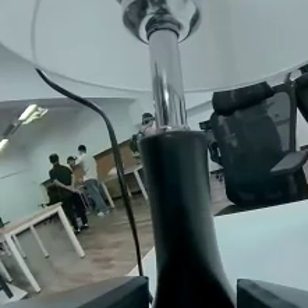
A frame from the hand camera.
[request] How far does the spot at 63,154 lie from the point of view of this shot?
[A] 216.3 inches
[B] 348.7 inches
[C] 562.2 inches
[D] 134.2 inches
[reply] [A]
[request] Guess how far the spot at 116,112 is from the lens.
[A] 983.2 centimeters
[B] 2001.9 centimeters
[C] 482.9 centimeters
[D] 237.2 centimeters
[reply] [C]
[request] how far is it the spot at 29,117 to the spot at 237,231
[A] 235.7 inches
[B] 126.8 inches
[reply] [A]
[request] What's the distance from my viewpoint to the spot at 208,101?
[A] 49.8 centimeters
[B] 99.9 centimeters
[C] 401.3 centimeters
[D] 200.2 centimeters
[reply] [C]
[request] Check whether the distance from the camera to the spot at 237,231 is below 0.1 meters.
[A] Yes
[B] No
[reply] [B]
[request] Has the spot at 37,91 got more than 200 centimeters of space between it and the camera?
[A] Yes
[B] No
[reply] [A]
